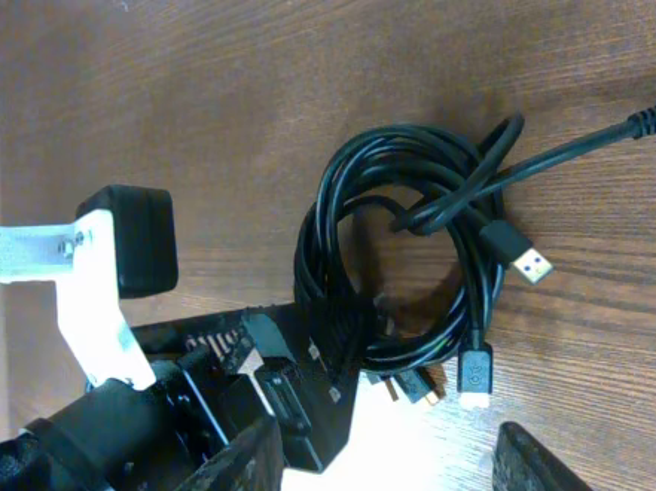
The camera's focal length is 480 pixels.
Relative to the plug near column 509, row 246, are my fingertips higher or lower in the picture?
lower
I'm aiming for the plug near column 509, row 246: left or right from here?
right
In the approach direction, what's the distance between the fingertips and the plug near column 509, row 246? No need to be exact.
5 inches
